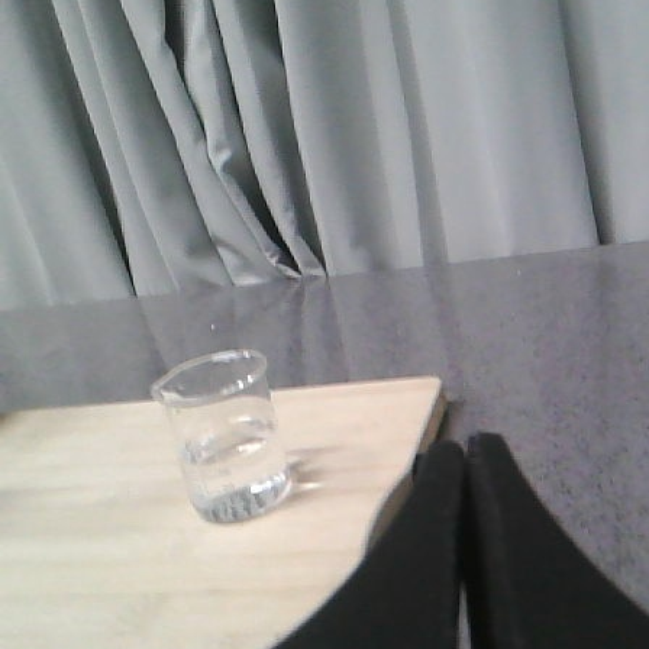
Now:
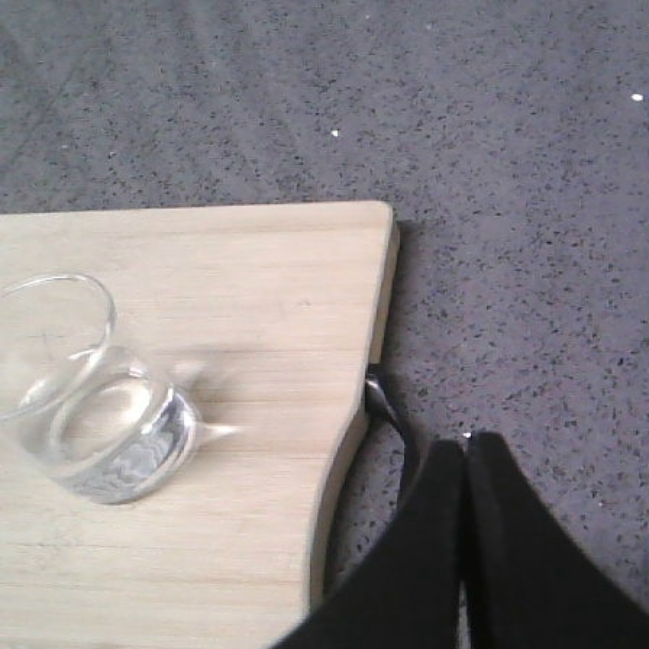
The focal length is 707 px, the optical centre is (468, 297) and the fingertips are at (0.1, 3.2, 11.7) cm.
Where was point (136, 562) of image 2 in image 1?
[240, 550]
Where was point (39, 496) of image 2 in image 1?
[175, 524]
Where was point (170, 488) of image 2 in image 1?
[267, 516]
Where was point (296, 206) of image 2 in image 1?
[376, 382]
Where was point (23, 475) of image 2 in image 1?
[168, 514]
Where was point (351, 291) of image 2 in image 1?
[408, 418]
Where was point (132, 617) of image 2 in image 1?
[234, 574]
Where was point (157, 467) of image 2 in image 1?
[263, 496]
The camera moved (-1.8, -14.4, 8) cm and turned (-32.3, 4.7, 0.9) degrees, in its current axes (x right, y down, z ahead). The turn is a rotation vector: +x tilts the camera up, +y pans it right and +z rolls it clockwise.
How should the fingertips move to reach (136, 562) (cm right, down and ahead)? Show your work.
Same point in image 1: (240, 550)
Lens distortion: small
Corrected for the turn = (240, 550) rotated by (32.3, -4.7, -0.9) degrees = (184, 144)
Shift in y = 144 − 562 = -418 px
Pixels from centre = 144 − 297 = -153 px
Depth = (focal length × move down − pixels from centre × move ahead) / shift = (707 × (-14.4) − (-153) × 8) / (-418) = (-10180.8 − (-1224)) / (-418) = -8956.8 / (-418) = 21.4 cm
Right of the camera = (x − centre x) × depth / focal length = (136 − 468) × 21.4 / 707 = -10.0 cm
Down from the camera = (y − centre y) × depth / focal length = (562 − 297) × 21.4 / 707 = 8.0 cm
From the fingertips = (right, down, depth) − fingertips = (-10.0, 8.0, 21.4) − (0.1, 3.2, 11.7) = (-10.1, 4.8, 9.7) cm
Between the fingers? no
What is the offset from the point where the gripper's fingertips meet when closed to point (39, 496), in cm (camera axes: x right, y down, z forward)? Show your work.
Same point in image 1: (175, 524)
Lens distortion: small
Corrected for the turn = (175, 524) rotated by (32.3, -4.7, -0.9) degrees = (110, 120)
Shift in y = 120 − 496 = -376 px
Pixels from centre = 120 − 297 = -177 px
Depth = (focal length × move down − pixels from centre × move ahead) / shift = (707 × (-14.4) − (-177) × 8) / (-376) = (-10180.8 − (-1416)) / (-376) = -8764.8 / (-376) = 23.3 cm
Right of the camera ≈ -13.9 cm
Down from the camera ≈ 6.5 cm
From the fingertips = (right, down, depth) − fingertips = (-13.9, 6.5, 23.3) − (0.1, 3.2, 11.7) = (-14.0, 3.3, 11.6) cm
Between the fingers? no
